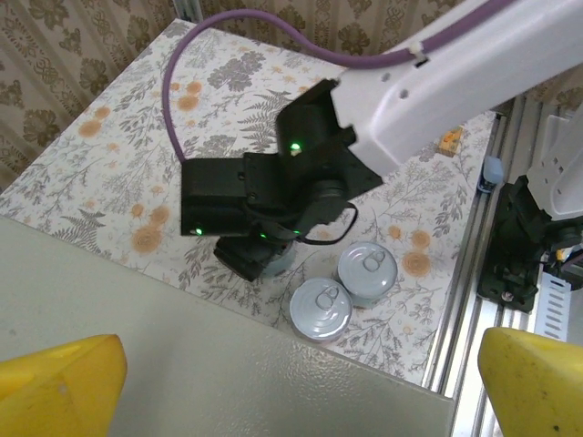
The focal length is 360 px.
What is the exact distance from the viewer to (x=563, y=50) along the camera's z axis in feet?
0.62

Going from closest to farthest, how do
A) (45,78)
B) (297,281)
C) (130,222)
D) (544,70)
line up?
(544,70) → (297,281) → (130,222) → (45,78)

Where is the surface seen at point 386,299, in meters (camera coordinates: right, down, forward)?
(0.126, 0.111, 0.487)

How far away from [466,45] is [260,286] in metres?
0.39

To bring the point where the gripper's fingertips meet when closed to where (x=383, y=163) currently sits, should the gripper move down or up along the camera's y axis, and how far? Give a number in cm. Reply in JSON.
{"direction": "up", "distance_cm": 7.2}

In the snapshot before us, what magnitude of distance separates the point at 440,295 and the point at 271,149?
354 millimetres

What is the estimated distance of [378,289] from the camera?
17.15 inches

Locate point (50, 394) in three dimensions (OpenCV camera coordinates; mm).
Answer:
(-47, 34, 68)

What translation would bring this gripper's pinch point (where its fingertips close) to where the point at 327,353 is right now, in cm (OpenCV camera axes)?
(1.0, 1.4, 3.2)

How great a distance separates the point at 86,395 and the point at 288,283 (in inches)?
16.81

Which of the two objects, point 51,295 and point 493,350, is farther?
point 51,295

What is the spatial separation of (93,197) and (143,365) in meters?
0.53

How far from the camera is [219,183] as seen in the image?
275mm

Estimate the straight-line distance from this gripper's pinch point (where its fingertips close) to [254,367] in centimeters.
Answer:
3.9

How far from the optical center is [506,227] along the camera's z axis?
1.592 feet

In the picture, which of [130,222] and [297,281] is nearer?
[297,281]

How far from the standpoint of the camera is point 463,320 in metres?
0.47

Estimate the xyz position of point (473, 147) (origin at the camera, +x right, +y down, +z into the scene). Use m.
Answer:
(0.308, -0.123, 0.607)

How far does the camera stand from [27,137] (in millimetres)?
603

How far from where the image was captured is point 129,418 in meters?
0.12

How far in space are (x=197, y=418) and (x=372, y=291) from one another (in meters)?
0.34

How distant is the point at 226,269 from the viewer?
51.2 cm

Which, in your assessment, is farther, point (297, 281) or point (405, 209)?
point (405, 209)

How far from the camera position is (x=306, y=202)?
25.9cm

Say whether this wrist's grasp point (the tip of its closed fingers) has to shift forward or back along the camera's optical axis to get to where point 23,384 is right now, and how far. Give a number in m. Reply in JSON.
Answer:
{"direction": "back", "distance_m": 0.024}

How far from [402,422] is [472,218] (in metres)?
0.50

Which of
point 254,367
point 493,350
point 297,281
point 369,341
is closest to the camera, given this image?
point 493,350
